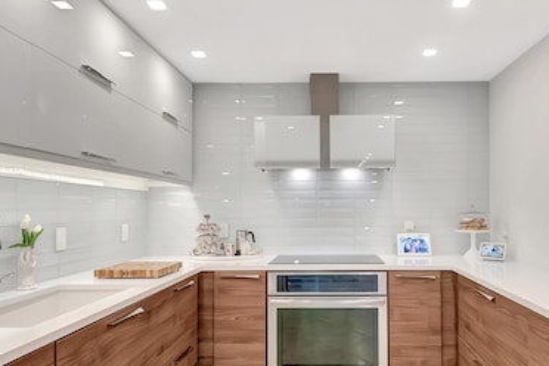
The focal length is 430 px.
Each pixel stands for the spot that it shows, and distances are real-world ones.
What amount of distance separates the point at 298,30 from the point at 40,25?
129 cm

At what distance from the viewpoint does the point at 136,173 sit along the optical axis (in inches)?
104

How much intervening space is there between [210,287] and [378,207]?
146 cm

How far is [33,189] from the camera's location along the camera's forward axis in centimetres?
233

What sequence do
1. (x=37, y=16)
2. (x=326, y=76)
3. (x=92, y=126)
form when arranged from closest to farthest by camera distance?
(x=37, y=16), (x=92, y=126), (x=326, y=76)

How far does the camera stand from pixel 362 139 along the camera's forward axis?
3.13 m

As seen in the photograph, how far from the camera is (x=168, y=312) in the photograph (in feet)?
7.73

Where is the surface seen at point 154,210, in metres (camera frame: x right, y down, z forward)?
(-0.96, 0.23, 3.66)

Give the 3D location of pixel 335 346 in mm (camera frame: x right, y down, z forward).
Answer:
(410, 1074, 2740)

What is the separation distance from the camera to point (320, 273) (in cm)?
279

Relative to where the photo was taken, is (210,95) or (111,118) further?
(210,95)

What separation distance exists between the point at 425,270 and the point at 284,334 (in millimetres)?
1019

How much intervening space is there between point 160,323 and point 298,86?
2.17 meters

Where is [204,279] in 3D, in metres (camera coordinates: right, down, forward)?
(-0.45, 0.65, 2.90)

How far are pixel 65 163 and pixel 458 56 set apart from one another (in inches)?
95.5

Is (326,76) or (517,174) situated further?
(326,76)

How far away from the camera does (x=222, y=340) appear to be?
284 cm

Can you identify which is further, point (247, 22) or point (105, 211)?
point (105, 211)

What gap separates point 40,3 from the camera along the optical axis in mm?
1818

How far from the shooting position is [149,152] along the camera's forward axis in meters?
2.79

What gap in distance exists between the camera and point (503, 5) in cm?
210

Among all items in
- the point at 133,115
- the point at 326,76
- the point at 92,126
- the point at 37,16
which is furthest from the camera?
the point at 326,76

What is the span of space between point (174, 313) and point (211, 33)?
1.62 m
